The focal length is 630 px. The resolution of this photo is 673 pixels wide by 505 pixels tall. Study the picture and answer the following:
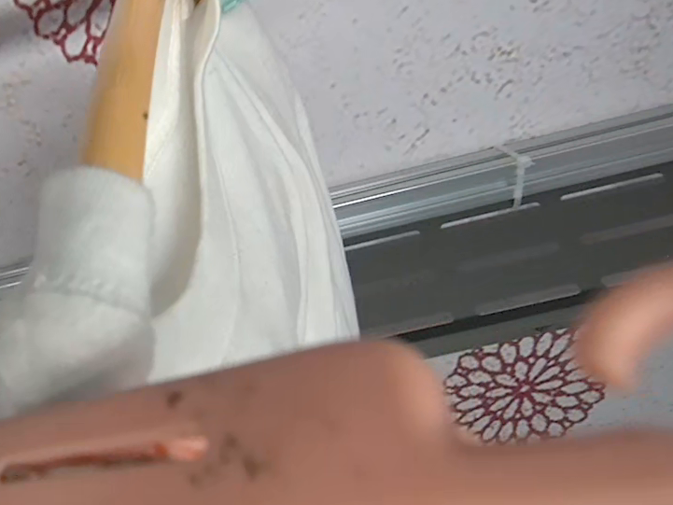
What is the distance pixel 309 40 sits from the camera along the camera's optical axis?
18.36 inches

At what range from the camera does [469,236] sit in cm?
53.9

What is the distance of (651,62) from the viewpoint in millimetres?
574

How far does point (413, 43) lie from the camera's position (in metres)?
0.50

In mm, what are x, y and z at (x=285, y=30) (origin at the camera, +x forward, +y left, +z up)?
(455, 36, 142)

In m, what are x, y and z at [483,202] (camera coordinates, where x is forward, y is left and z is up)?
(0.543, -0.096, 0.034)

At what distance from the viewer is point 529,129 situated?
0.56m

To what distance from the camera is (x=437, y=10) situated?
0.49m

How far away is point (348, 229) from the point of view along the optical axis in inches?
20.15

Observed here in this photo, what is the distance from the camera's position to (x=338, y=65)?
1.584ft

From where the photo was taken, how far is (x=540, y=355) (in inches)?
27.06
